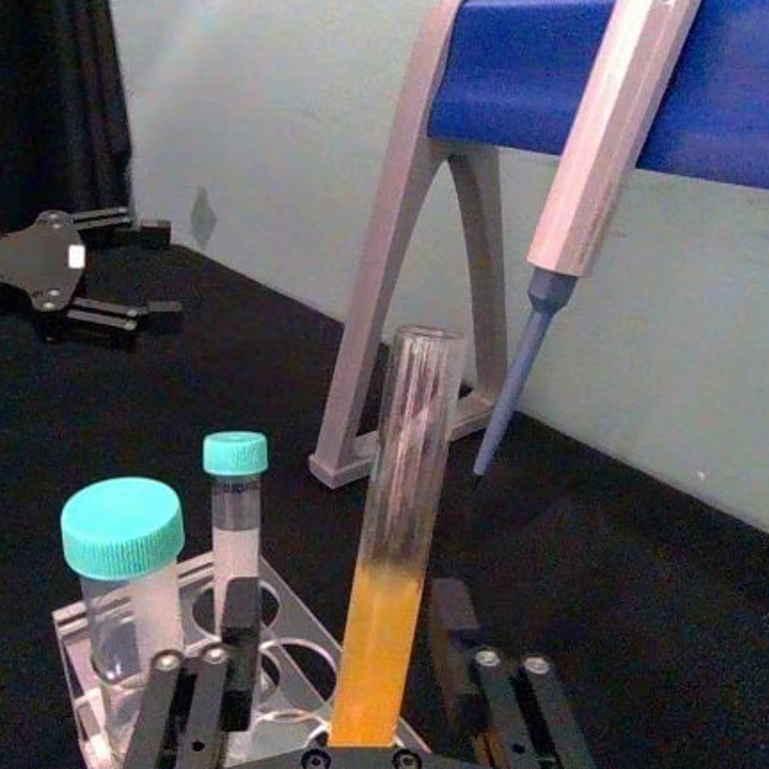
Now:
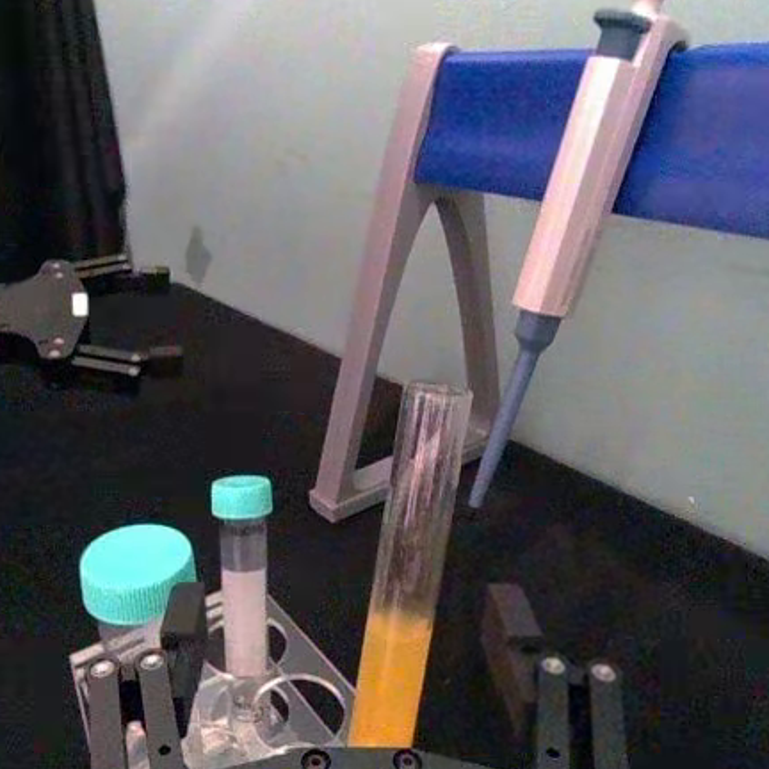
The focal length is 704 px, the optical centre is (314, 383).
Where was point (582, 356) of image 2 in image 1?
[595, 326]
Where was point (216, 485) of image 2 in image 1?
[209, 439]
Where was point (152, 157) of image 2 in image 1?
[158, 114]
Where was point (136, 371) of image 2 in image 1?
[132, 325]
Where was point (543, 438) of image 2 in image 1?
[551, 409]
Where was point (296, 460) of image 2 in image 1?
[296, 425]
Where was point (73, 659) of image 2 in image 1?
[56, 616]
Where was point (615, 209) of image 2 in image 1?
[639, 162]
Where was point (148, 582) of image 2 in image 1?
[132, 537]
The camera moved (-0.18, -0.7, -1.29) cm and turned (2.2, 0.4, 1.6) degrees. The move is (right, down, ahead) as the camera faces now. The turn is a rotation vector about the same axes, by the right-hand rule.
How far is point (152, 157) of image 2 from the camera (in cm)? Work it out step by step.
In image 1: (158, 114)
Lens distortion: small
Without the rotation = (158, 114) rotated by (-2.2, -0.4, -1.6) degrees = (148, 149)
Disparity in y = 149 - 157 = -8 px, too small to triangulate
Depth by eye ≈ 90.7 cm
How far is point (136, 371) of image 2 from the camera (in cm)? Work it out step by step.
In image 1: (132, 325)
Lens distortion: small
Without the rotation = (132, 325) rotated by (-2.2, -0.4, -1.6) degrees = (126, 357)
Disparity in y = 357 - 371 = -14 px
Pixels from centre = 357 - 383 = -26 px
Depth = (focal length × move down - pixels from centre × move ahead) / disparity = (704 × (-0.7) - (-26) × (-1.29)) / (-14) = (-492.8 - 33.54) / (-14) = -526.34 / (-14) = 37.6 cm
